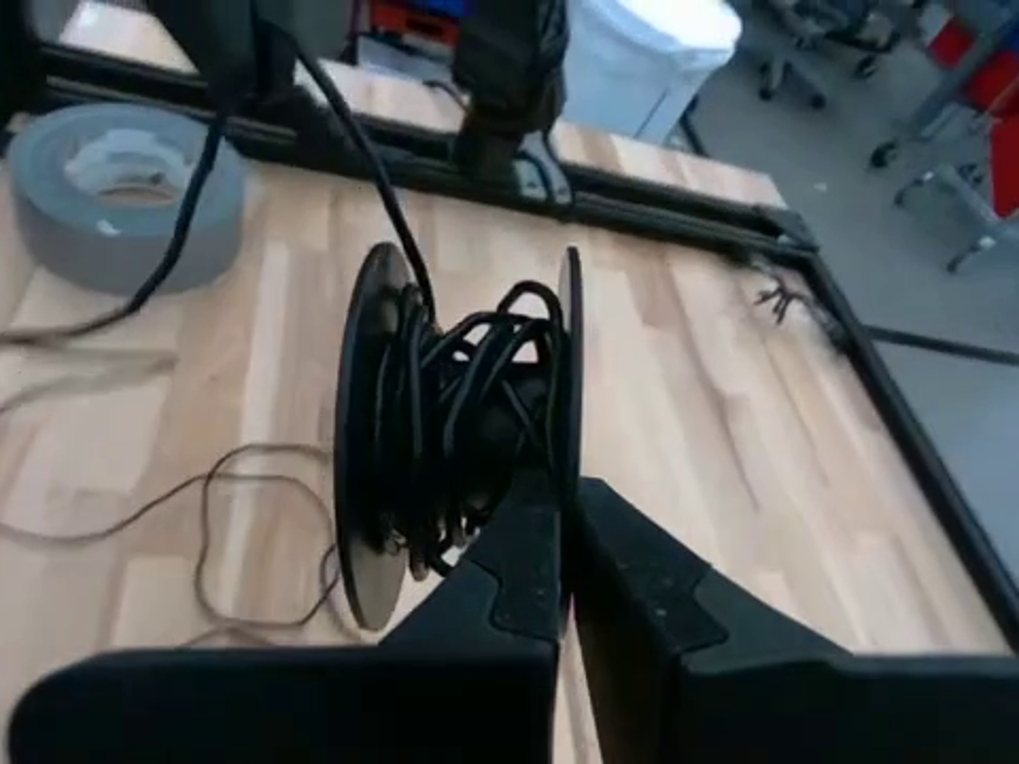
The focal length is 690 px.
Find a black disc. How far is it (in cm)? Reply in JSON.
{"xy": [372, 554], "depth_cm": 11.5}
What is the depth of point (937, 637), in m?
0.472
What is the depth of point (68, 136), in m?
0.430
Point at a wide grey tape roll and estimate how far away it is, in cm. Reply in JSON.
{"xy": [102, 158], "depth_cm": 44.5}
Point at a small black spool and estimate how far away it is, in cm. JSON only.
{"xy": [476, 400], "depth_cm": 11.9}
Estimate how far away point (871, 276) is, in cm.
248.1
